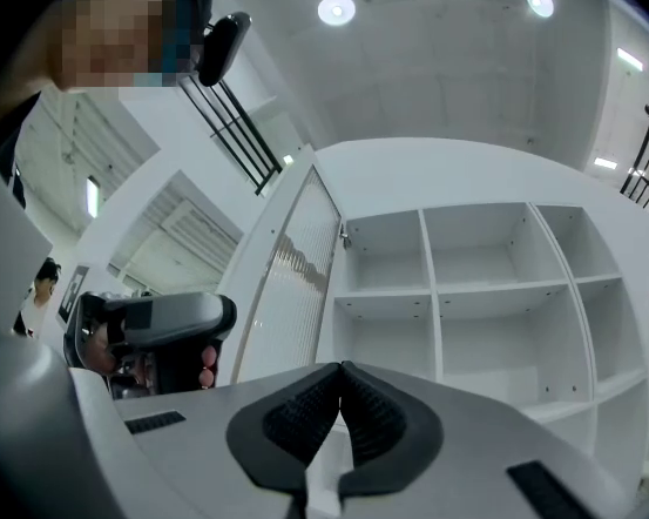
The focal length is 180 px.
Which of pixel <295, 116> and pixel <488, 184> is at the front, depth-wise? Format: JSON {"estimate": "pixel <488, 184>"}
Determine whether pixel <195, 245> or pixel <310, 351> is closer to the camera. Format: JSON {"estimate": "pixel <310, 351>"}
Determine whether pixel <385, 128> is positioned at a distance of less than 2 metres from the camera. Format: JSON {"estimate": false}
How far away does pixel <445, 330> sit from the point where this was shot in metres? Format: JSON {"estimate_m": 0.508}
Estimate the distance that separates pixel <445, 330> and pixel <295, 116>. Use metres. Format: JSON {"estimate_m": 4.097}
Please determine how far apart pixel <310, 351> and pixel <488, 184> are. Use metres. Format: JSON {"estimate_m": 1.301}
